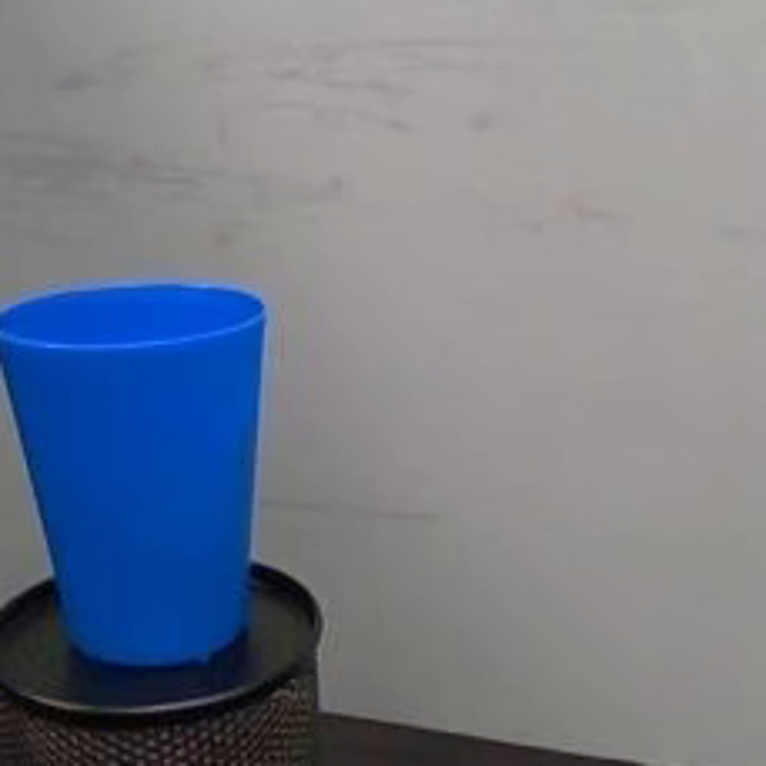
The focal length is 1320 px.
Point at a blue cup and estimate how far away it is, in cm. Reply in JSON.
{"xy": [128, 376], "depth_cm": 28.0}
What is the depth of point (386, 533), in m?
0.790
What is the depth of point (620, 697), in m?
0.789
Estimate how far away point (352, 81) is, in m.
0.694
